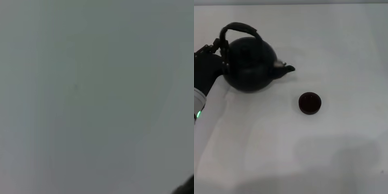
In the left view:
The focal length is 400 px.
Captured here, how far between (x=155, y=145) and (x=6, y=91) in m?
0.156

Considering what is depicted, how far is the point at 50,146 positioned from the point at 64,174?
0.032 meters

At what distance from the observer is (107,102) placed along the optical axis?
1.280 ft

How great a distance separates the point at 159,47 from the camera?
0.390m

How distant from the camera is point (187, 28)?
1.297ft

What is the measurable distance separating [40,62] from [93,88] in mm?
57

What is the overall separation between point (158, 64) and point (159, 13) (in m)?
0.048

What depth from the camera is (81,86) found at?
381 millimetres

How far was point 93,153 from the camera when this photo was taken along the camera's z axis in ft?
1.305

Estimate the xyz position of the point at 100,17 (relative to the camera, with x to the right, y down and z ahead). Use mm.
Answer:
(3, -73, 371)

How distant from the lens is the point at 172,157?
41.8cm

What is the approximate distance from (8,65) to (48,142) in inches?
3.27

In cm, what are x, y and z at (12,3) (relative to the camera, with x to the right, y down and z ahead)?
(-7.4, -8.3, 34.9)

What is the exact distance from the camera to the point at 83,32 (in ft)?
1.216

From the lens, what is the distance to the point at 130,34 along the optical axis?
381 mm

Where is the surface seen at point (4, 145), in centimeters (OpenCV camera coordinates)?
(-8.6, 4.5, 37.5)

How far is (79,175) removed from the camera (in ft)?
1.308

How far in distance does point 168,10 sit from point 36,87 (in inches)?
5.67
